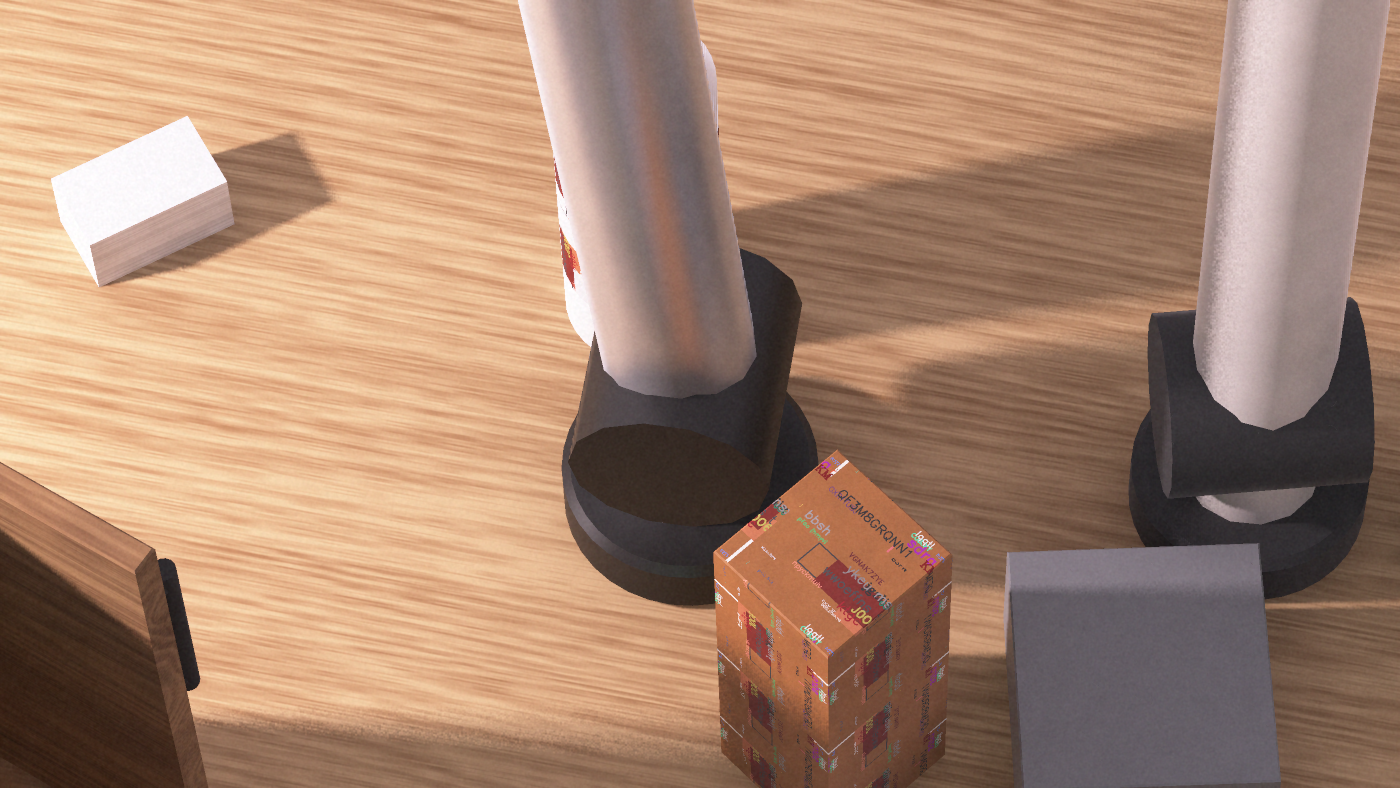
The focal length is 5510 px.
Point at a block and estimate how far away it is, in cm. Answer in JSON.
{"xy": [143, 201], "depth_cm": 262.7}
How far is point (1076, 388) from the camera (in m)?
2.609
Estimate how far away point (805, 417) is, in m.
2.568
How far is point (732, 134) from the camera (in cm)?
268.5
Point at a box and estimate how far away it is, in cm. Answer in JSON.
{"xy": [833, 638], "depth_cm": 232.8}
